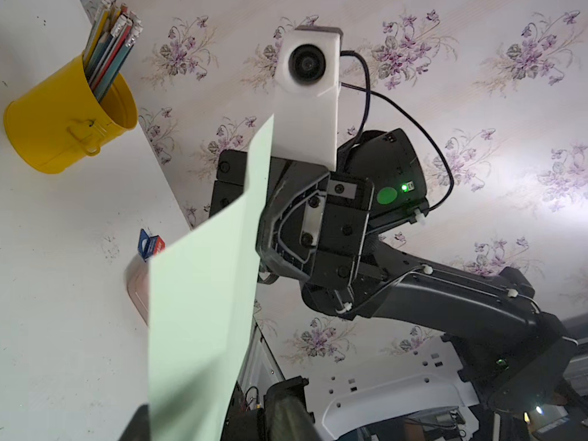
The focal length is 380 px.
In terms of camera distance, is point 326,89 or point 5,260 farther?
point 5,260

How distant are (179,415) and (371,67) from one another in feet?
2.564

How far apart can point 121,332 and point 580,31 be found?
2.930ft

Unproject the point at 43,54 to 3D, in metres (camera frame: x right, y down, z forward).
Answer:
(-0.353, -0.219, 0.475)

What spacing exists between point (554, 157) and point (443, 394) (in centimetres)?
54.5

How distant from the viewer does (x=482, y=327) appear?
437 millimetres

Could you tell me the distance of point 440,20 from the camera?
755 millimetres

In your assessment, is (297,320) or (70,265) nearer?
(70,265)

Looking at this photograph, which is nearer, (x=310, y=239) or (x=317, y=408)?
(x=310, y=239)

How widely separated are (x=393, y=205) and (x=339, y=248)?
8.1 centimetres

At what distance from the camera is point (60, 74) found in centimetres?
35.8

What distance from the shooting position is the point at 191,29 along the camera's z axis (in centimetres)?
74.4

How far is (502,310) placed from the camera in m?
0.438

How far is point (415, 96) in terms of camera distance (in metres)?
0.792

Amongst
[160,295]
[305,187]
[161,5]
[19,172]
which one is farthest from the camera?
[161,5]

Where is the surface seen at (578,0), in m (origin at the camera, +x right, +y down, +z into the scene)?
(0.482, -0.360, 0.751)

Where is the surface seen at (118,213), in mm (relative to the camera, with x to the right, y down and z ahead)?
(-257, -9, 523)

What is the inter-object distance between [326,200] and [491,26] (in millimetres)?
669

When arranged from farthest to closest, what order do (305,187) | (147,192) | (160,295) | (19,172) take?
(147,192) > (19,172) > (305,187) > (160,295)

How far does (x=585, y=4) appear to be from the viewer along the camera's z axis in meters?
0.753

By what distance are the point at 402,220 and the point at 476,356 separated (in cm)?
22.0

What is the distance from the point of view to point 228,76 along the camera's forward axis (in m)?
0.772

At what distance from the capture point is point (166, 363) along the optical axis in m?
0.079
